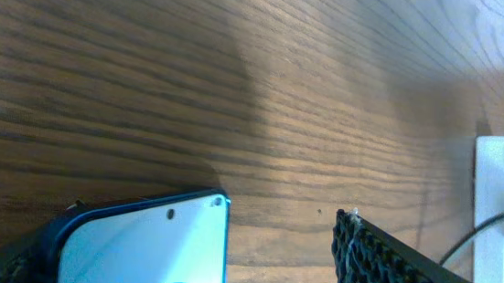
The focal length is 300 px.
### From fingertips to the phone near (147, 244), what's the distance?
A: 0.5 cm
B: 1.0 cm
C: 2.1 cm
C

